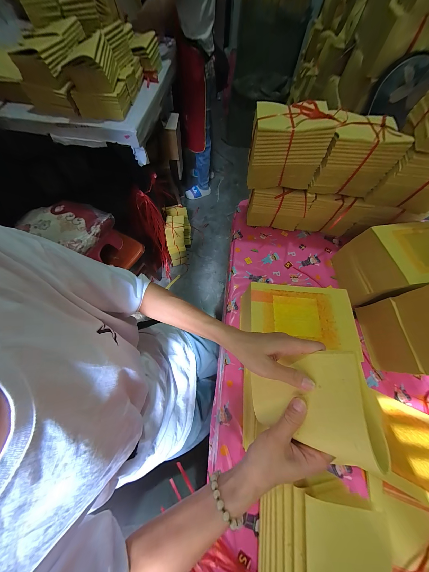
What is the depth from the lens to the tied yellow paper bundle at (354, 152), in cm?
45.0
